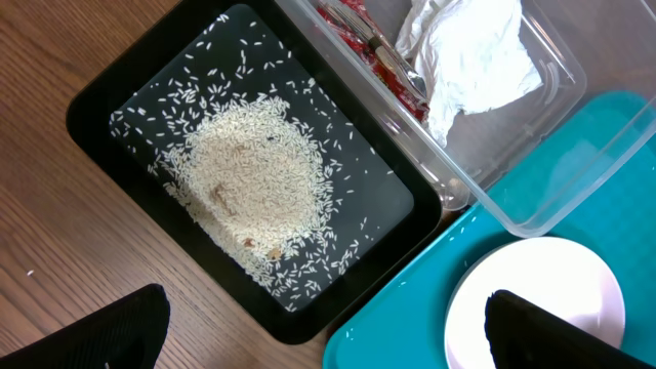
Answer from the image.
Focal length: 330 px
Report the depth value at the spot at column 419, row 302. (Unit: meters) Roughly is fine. 0.33 meters.
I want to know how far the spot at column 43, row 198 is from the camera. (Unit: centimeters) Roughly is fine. 30 centimeters.
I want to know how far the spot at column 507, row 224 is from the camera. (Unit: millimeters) 225 millimeters.
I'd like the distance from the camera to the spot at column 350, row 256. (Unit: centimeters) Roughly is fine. 32 centimeters.
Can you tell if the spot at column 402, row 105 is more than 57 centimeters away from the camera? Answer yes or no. No.
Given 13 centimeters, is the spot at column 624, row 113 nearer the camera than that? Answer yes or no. No.
